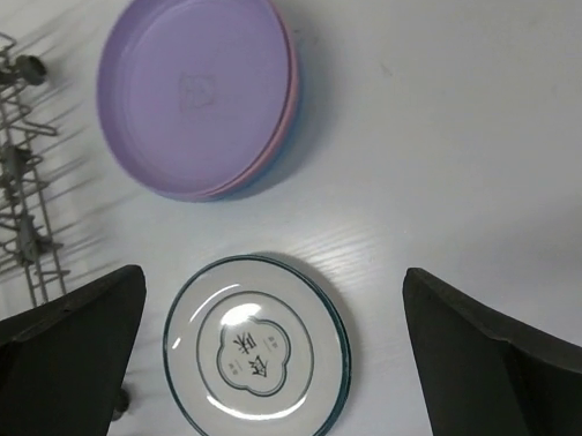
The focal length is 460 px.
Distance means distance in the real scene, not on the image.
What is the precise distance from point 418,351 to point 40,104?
0.547 m

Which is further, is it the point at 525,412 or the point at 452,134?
the point at 452,134

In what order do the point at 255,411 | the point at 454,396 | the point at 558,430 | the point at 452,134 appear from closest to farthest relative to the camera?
the point at 558,430
the point at 454,396
the point at 452,134
the point at 255,411

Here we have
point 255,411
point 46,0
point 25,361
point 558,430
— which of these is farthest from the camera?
point 46,0

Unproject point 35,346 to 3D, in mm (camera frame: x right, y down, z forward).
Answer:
(-50, 25, 87)

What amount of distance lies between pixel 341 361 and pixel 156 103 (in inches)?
11.84

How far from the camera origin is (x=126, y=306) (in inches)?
5.31

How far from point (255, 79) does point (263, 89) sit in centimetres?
1.3

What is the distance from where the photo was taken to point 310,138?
0.417 meters

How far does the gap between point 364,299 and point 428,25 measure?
24.0 centimetres

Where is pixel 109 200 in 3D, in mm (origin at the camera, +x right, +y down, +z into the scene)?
(-198, -19, 490)

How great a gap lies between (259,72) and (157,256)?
21.1 cm

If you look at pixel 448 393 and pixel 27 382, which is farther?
pixel 448 393

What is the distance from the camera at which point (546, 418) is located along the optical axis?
0.067 metres

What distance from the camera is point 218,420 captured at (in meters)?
0.432

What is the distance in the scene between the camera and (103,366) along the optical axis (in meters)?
0.119

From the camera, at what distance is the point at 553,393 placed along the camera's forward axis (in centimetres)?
6.5

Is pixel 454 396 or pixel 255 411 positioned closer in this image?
pixel 454 396

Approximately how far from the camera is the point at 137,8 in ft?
1.405

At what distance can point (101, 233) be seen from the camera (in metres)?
0.492

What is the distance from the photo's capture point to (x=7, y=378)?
79mm

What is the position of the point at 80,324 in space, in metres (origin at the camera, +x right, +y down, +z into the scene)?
(-0.050, 0.025, 0.106)

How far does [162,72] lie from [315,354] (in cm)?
30.7
